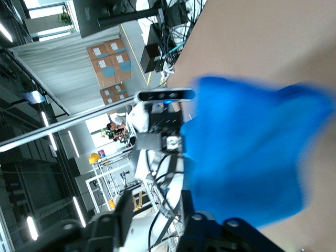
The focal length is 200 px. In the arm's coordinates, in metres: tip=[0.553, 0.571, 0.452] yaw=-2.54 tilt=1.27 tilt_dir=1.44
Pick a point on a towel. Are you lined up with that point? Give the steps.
Towel: at (247, 152)
Where the gripper would land, going straight down: (321, 120)
Error right in the image ≈ -0.010 m
Error up in the image ≈ -0.016 m
Image right, in the arm's axes = (cos(yaw), sin(yaw)) = (cos(-2.54), sin(-2.54)) = (-0.824, -0.566)
Image up, in the arm's axes = (-sin(yaw), cos(yaw)) = (0.566, -0.824)
Move = error right · image right + error up · image up = -0.010 · (-0.824, -0.566) + (-0.016) · (0.566, -0.824) = (-0.001, 0.019) m
New position = tip + move = (0.553, 0.571) + (-0.001, 0.019) = (0.552, 0.590) m
Distance to move = √((-0.001)² + 0.019²) = 0.019 m
Lined up (within 0.02 m)? 0.019 < 0.02, so yes
